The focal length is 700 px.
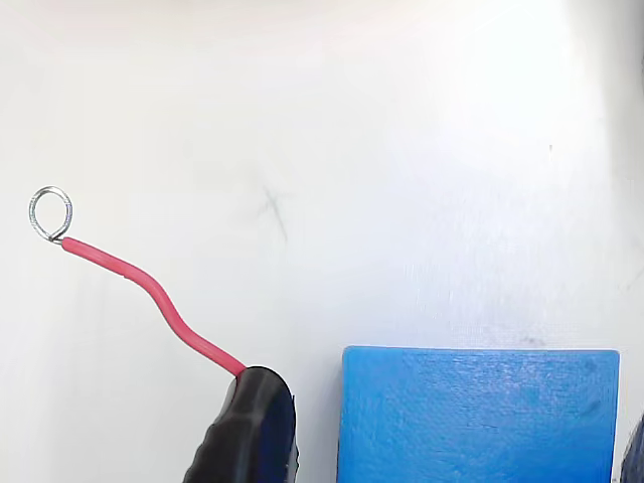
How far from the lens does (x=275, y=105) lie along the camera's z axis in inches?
6.97

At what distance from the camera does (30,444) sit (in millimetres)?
160

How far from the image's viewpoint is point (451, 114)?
0.175m
